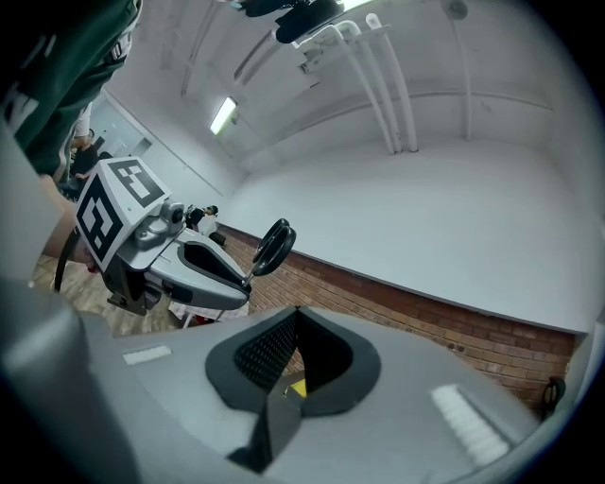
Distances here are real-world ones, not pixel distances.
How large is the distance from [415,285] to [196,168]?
4765 mm

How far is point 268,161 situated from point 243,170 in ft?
4.543

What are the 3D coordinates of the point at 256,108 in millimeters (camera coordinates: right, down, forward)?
(-751, -2290, 1957)

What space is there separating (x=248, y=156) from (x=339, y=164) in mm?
2771

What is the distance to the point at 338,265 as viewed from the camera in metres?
1.029

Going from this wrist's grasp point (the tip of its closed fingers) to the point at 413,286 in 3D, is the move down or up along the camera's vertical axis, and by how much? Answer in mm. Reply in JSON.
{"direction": "down", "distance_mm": 232}

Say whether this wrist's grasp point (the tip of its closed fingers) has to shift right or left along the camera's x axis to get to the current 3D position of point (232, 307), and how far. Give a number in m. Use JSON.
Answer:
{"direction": "left", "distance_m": 0.064}

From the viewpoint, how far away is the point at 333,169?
5.700ft

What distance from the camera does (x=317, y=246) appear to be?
124.0 cm

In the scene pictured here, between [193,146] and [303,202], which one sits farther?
[193,146]

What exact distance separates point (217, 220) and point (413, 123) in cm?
420.7

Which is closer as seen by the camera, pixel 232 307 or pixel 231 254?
pixel 232 307

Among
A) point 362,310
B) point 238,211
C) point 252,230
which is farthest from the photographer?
point 238,211

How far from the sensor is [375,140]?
5.102 ft

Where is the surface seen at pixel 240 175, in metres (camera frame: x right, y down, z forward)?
(-1.804, -1.919, 4.022)

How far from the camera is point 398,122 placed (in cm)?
101.0

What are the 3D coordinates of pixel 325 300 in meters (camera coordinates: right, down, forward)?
(0.212, 0.501, 1.077)

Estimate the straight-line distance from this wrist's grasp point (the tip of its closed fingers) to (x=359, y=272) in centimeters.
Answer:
93.2

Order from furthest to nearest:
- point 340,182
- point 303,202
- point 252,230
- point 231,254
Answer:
1. point 231,254
2. point 252,230
3. point 303,202
4. point 340,182

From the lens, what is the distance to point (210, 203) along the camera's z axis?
357.9cm

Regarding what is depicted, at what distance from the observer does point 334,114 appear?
1533 millimetres

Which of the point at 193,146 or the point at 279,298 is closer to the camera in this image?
the point at 279,298

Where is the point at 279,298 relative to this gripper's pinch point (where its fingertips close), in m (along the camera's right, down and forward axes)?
(-0.189, 0.547, 1.232)

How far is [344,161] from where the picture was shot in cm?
170.0

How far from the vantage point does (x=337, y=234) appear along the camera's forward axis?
1184mm

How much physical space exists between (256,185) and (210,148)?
2.012 meters

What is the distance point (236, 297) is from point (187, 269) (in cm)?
5.6
